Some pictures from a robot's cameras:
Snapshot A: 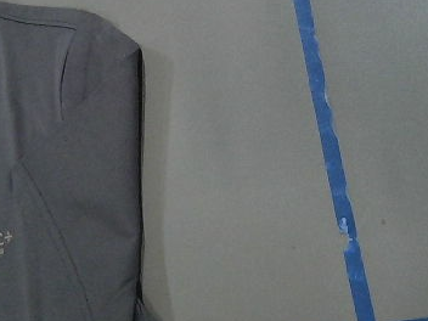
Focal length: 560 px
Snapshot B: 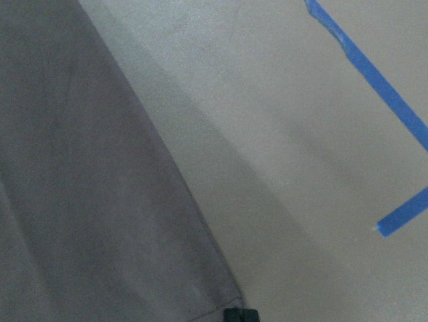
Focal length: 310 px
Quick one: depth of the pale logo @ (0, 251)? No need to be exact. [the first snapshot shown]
The pale logo @ (0, 251) is at a depth of 43 centimeters.

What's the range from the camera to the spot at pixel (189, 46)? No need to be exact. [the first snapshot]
Along the camera's viewing axis, the spot at pixel (189, 46) is 38 centimeters out.

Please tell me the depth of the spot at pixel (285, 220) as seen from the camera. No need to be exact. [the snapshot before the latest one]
From where the picture was taken, the spot at pixel (285, 220) is about 33 centimeters away.

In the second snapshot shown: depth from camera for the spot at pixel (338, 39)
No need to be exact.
The spot at pixel (338, 39) is at a depth of 21 centimeters.

